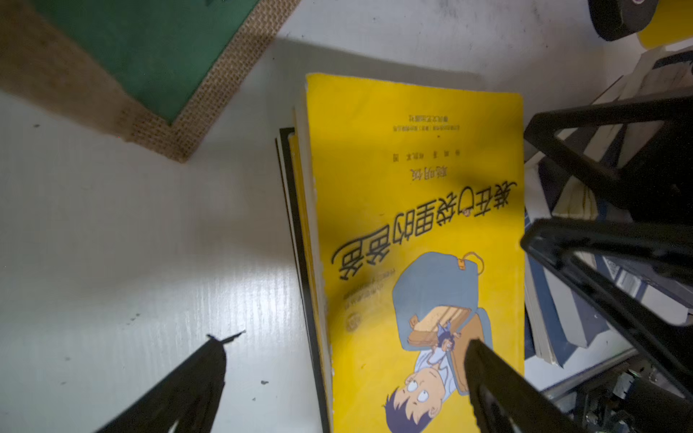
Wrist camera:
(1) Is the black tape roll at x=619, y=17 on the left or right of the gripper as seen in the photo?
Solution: Right
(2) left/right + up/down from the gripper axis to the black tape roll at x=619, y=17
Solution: 25.3 centimetres to the right, then 14.1 centimetres up
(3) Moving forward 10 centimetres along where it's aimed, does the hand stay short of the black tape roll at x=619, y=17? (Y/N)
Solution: Y
